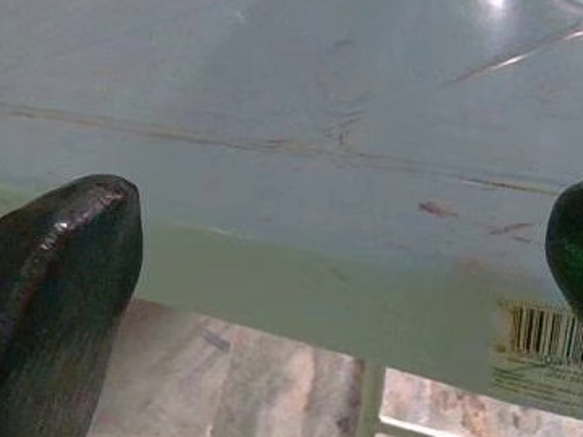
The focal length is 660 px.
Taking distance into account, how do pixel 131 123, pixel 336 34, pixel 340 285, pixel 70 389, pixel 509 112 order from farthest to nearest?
pixel 336 34
pixel 131 123
pixel 509 112
pixel 340 285
pixel 70 389

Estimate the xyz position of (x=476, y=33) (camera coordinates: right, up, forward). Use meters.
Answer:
(0.065, 0.065, 0.223)

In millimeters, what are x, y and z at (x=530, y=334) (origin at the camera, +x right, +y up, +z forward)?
(51, -24, 139)

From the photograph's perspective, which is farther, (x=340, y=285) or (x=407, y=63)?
(x=407, y=63)

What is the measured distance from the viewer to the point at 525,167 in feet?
0.539

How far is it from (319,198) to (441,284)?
0.040 metres

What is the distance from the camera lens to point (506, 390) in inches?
5.86

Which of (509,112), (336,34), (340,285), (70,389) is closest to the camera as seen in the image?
(70,389)

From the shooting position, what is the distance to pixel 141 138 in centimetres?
19.9

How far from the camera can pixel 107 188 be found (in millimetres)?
93

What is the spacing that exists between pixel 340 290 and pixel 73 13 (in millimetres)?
200

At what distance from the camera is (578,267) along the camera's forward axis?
9.2 cm

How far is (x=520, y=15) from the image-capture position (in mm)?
229

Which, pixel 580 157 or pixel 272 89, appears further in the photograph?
pixel 272 89

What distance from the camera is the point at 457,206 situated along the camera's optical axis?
0.157 m

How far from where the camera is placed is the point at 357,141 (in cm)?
18.3

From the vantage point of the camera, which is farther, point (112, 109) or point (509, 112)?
point (112, 109)

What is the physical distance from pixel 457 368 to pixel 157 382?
93.5 cm

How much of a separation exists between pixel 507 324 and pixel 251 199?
0.227 ft

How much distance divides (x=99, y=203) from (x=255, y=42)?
164mm

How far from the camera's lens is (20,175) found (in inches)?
7.63

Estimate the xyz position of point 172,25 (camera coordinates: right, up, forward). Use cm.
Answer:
(-4.7, 7.8, 26.2)

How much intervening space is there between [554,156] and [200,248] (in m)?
0.093
